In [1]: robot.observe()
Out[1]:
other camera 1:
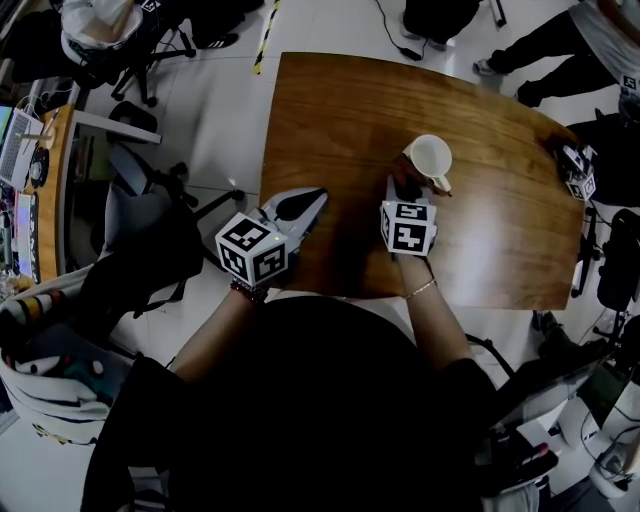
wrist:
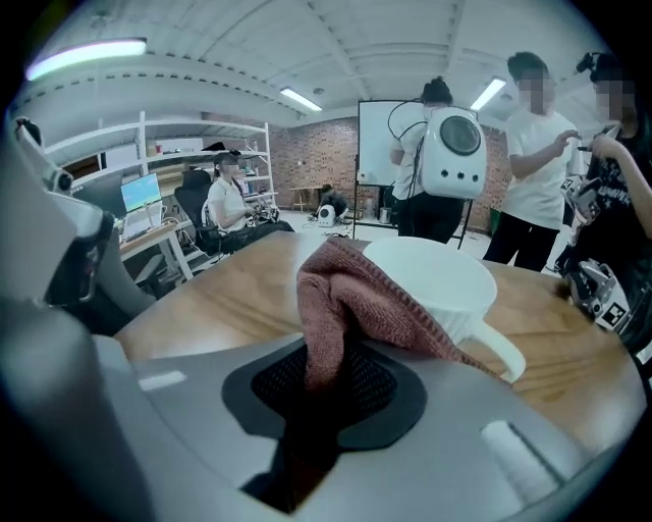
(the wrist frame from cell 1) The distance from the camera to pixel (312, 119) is 3.28 m.
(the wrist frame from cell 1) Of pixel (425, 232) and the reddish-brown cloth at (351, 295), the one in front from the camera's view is the reddish-brown cloth at (351, 295).
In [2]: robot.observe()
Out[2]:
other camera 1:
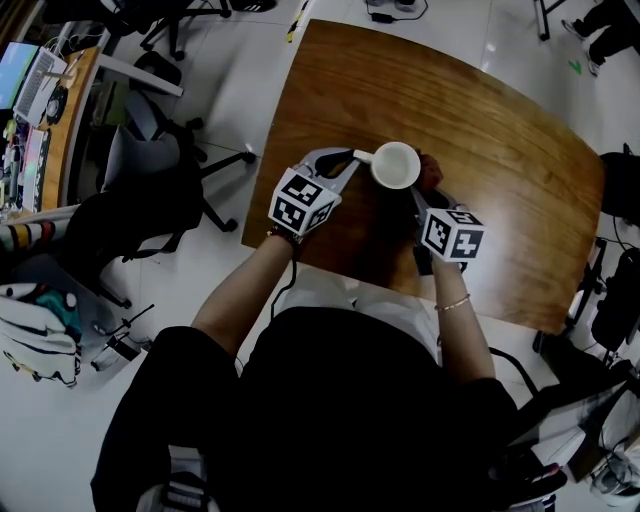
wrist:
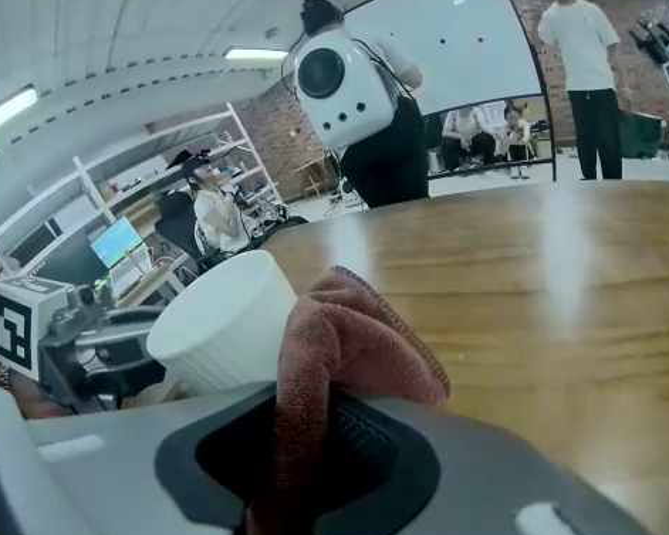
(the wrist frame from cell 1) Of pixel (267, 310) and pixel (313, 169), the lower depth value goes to pixel (267, 310).
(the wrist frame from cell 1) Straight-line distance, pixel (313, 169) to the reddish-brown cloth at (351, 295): 4.54 m.
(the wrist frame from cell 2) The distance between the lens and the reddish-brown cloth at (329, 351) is 0.09 m.
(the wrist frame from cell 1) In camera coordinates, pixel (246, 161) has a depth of 2.57 m.
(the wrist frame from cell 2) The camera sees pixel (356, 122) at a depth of 0.67 m.
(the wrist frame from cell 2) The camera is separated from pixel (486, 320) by 0.15 m.
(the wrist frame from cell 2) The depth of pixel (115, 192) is 1.36 m.
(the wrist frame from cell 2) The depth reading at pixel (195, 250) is 1.39 m.
